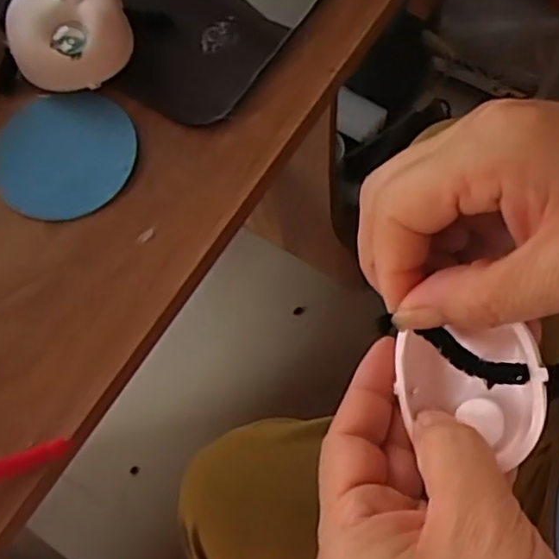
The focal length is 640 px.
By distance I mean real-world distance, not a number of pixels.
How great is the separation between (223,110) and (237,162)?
0.91 inches

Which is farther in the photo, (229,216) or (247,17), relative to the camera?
(247,17)

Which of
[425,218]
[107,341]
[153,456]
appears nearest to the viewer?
[425,218]

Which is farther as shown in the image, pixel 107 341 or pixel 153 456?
pixel 153 456

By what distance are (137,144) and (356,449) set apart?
148 mm

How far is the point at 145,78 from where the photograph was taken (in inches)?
10.73

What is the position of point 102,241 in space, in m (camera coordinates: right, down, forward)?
(-0.068, -0.015, 0.251)

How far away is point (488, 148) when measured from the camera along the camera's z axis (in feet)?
0.590

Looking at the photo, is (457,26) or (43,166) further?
(457,26)

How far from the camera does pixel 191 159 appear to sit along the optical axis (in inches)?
10.29

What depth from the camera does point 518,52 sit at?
0.951 metres

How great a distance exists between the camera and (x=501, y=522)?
6.92 inches

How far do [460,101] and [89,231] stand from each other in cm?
93.4

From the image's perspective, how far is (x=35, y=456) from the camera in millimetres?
217

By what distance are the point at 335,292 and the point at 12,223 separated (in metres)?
0.756

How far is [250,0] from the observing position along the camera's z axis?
282 mm

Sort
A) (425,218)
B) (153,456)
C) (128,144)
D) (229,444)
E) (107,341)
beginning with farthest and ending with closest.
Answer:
(153,456), (229,444), (128,144), (107,341), (425,218)

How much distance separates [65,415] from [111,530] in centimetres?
72.5

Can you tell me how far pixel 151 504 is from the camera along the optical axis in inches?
35.55

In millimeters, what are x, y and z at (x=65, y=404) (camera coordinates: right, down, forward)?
(-75, 44, 228)

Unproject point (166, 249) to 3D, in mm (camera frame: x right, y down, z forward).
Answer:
(-43, -11, 248)

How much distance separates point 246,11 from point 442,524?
0.720ft

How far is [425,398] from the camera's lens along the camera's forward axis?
0.228 meters
